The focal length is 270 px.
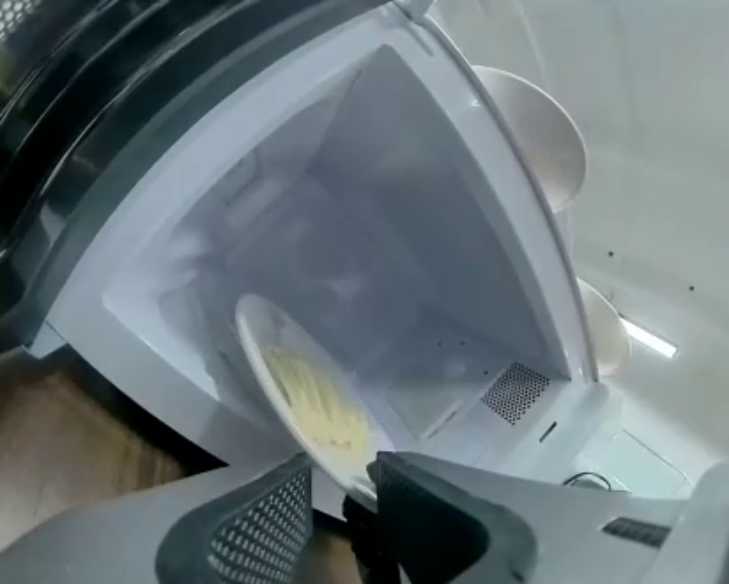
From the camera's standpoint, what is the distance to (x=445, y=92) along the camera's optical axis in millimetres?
116

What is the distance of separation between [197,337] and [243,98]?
0.386 feet

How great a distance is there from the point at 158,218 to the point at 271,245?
0.261 meters

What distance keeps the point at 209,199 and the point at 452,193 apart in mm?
192

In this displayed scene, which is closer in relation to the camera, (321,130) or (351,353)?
(321,130)

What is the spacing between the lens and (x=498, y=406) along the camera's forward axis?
0.742 ft

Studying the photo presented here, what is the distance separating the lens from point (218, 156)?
0.094 meters

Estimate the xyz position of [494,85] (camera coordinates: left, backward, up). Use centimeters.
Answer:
(-7.0, -11.9, 11.1)

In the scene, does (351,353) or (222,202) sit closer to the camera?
(222,202)

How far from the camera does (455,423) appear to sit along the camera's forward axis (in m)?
0.241

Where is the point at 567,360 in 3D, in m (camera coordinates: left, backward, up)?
(-0.165, -0.185, -0.052)

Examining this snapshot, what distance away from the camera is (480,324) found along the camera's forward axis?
0.289 m

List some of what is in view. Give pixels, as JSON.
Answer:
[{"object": "plate", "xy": [301, 391]}]

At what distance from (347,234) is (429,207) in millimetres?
183

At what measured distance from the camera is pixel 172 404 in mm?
99

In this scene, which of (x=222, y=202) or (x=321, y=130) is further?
(x=222, y=202)

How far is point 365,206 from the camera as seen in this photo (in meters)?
0.319

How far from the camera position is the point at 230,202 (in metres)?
0.260
